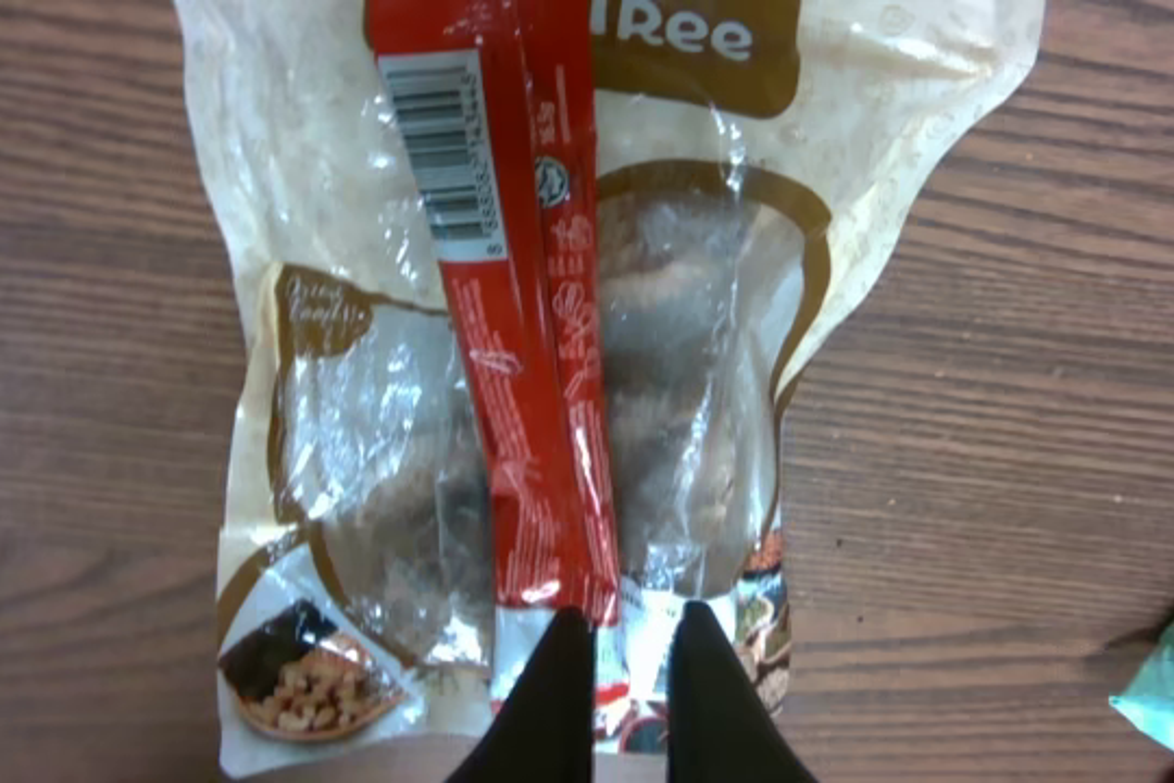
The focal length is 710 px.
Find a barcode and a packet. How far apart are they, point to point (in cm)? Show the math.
Barcode: pixel (431, 79), depth ~ 10.9 cm
Packet: pixel (783, 107), depth ~ 11.6 cm
Gap across the image ~ 5.6 cm
Depth gap = 11.6 - 10.9 = 0.7 cm
Total distance = sqrt(gap across the image**2 + depth gap**2) = sqrt(5.6**2 + 0.7**2) = 5.6 cm
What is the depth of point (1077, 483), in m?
0.184
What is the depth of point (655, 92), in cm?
11.3
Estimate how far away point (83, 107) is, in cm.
14.2
